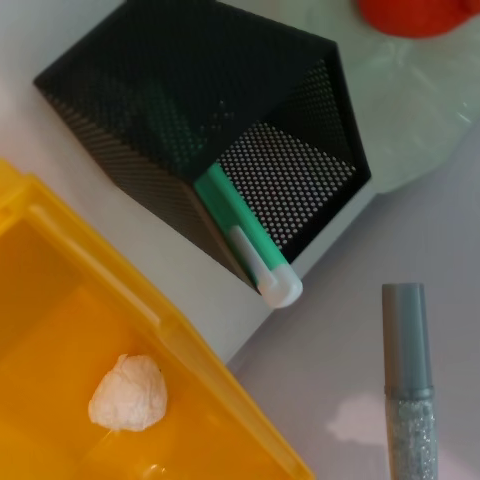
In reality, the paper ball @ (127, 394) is 0.040 m wide.
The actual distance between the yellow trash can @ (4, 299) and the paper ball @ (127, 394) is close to 0.086 m.
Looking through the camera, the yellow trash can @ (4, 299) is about 0.288 m away.
